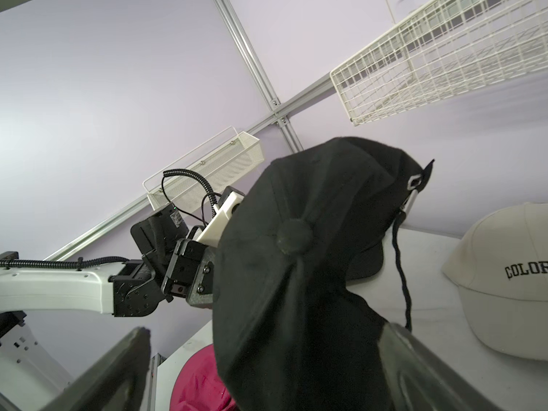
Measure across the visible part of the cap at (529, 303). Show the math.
Actual span ≈ 19.5 cm
Opposite edges: (529, 203), (529, 358)
Apparent span = 358 − 203 = 155 px
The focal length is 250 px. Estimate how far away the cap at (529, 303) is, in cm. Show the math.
Distance = focal length × actual span ÷ apparent span = 250 × 19.5 ÷ 155 = 31.5 cm
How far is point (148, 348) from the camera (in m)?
0.095
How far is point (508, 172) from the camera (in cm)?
39.3
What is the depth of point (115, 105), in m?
0.683
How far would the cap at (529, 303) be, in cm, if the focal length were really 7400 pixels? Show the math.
Distance = focal length × actual span ÷ apparent span = 7400 × 19.5 ÷ 155 = 931.0 cm
